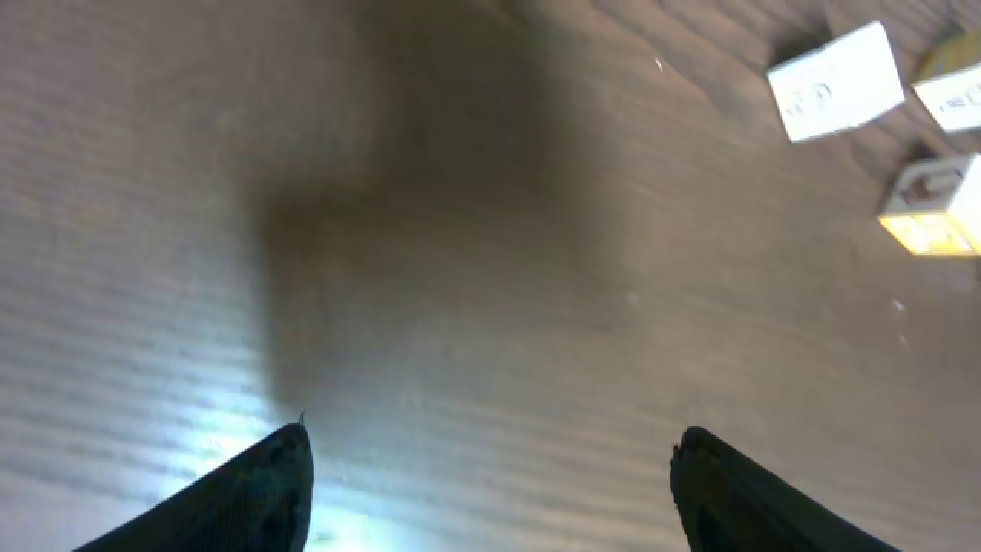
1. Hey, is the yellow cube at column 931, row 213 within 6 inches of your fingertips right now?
nope
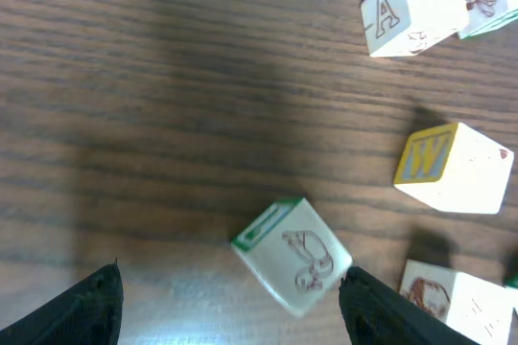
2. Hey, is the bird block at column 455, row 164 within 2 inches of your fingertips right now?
nope
